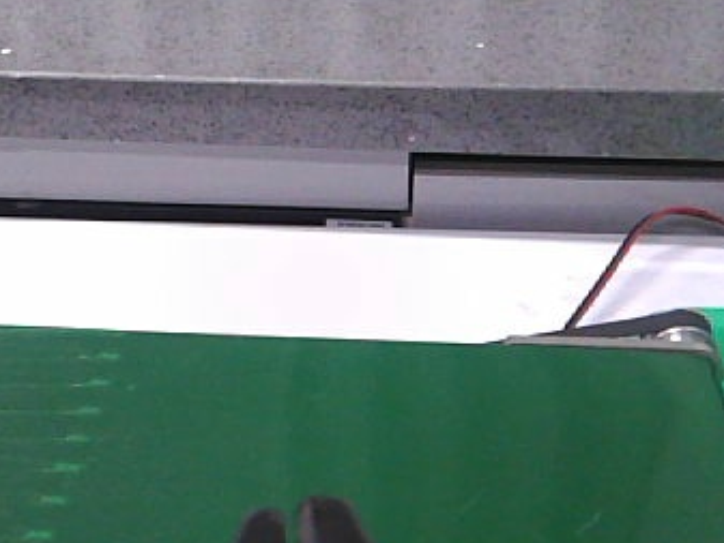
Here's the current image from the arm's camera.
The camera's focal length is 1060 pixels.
Input: the depth at point (24,269), in mm? Reply in plain English.
Output: The depth of point (24,269) is 575 mm.
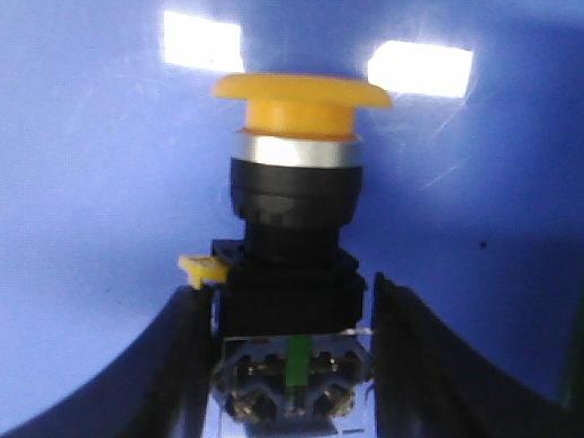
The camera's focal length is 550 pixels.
Input: the depth at point (405,357), in mm? Reply in plain English.
Output: The depth of point (405,357) is 103 mm.
